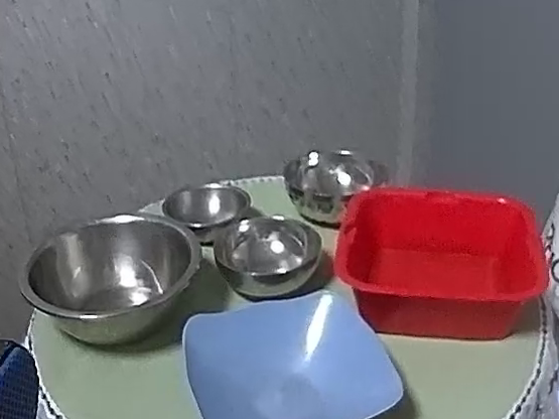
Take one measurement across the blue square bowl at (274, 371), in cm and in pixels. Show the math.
Real span: about 21.2 cm
Edge pixels: (192, 390), (387, 351)
Span in the image = sqrt((387 - 192)^2 + (390 - 351)^2) = 199 px
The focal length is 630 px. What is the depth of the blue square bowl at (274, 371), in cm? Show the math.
Distance from the camera = focal length * real span / span in the image = 630 * 21.2 / 199 = 67.1 cm
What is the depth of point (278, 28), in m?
1.691
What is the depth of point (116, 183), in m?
1.586
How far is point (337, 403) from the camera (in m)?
0.616
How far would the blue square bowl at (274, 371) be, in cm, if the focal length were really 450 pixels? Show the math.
Distance from the camera = focal length * real span / span in the image = 450 * 21.2 / 199 = 47.9 cm
